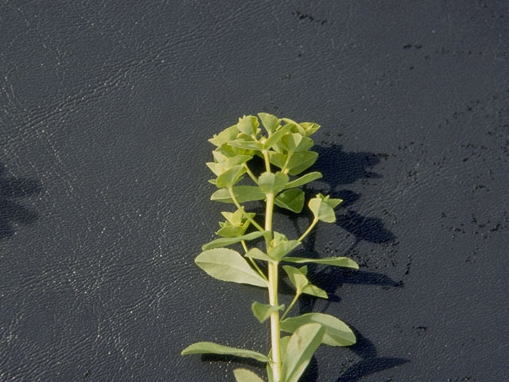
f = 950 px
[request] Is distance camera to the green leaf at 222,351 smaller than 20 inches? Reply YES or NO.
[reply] YES
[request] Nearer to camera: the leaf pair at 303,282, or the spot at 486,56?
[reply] the leaf pair at 303,282
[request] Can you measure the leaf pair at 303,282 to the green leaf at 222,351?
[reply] about 1.2 inches
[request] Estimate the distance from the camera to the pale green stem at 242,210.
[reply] about 10.9 inches
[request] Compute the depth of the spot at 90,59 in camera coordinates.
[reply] about 12.0 inches
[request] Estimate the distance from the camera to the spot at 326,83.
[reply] about 12.4 inches
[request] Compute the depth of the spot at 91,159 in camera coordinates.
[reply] about 11.6 inches
